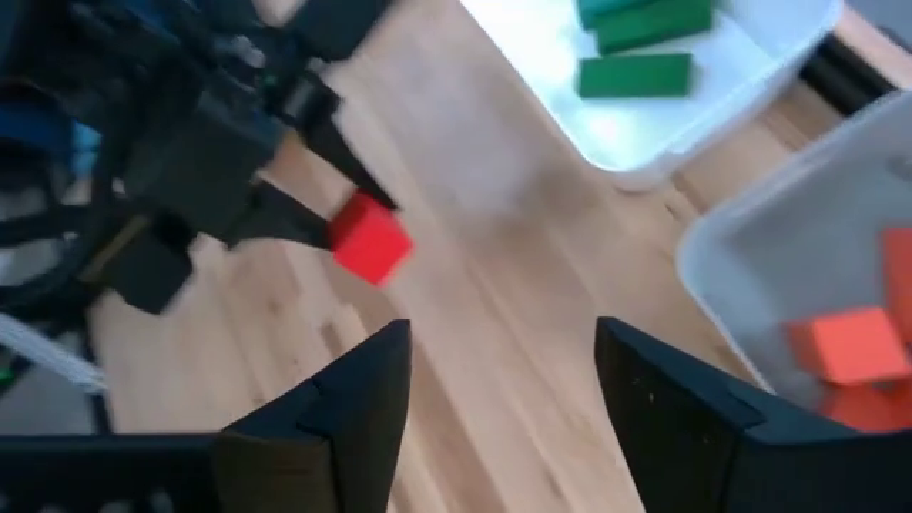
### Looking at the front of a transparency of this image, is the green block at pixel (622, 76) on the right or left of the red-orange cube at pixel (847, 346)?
Left

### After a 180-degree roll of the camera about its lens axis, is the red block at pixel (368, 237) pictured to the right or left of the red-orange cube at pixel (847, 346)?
Right

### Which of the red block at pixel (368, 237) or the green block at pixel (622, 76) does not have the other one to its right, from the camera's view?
The green block

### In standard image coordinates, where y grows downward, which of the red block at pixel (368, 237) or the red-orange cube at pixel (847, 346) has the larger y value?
The red-orange cube

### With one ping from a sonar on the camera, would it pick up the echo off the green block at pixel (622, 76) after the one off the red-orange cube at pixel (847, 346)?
Yes

